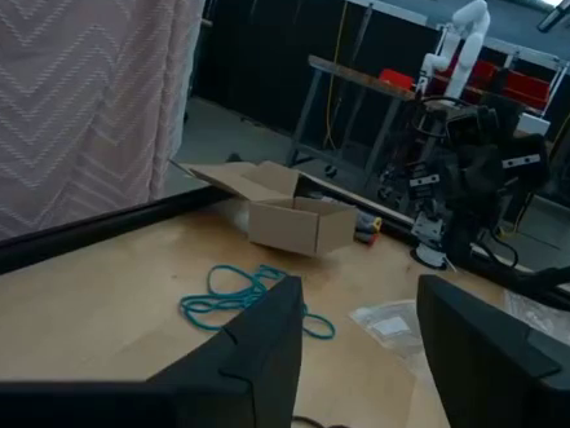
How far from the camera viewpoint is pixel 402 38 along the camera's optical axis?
3.48 m

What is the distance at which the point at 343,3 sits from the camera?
141.77 inches

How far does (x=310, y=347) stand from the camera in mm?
386

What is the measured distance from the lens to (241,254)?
0.52 meters

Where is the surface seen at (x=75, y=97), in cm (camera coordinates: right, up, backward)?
(-52.5, 29.3, -110.9)

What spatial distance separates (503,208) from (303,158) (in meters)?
3.14

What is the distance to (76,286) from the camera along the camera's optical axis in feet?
1.23

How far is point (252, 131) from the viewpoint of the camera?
3.93 m

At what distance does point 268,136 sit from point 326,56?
0.89m

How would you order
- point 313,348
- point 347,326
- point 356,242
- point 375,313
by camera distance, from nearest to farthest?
point 313,348, point 347,326, point 375,313, point 356,242

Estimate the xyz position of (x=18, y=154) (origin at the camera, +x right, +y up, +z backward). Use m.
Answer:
(-0.625, 0.140, -1.046)

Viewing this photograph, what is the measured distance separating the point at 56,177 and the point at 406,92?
2125mm

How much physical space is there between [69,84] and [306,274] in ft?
2.90

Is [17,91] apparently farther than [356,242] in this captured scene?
Yes

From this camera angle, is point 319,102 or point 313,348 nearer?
point 313,348

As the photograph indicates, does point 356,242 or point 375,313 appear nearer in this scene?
point 375,313

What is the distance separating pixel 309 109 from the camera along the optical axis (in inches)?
136.81

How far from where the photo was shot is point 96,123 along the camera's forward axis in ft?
4.03

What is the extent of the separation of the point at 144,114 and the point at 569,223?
15.088ft

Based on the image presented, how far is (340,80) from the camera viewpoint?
355.0cm

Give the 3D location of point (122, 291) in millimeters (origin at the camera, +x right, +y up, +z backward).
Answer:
(-144, -69, -385)

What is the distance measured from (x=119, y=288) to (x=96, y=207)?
1048 millimetres

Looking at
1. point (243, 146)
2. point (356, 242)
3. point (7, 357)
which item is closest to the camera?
point (7, 357)
